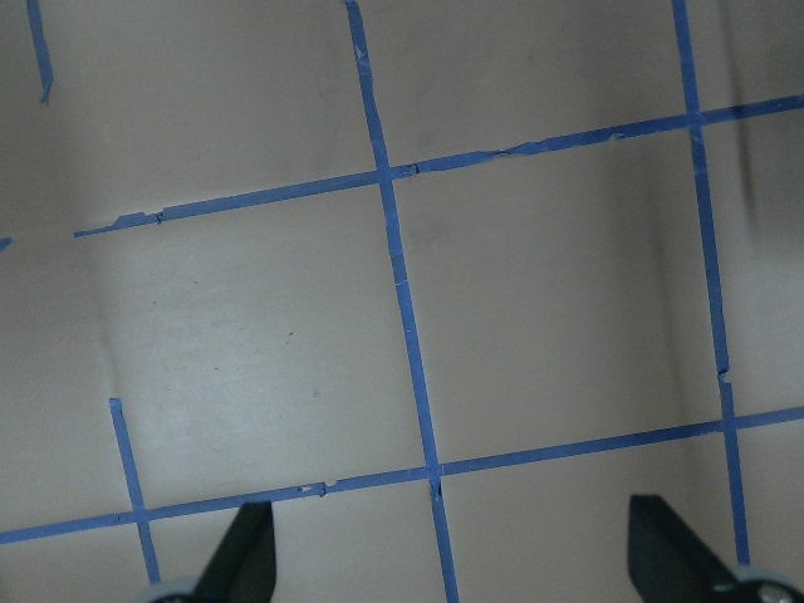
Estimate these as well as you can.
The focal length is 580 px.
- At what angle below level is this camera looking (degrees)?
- 84°
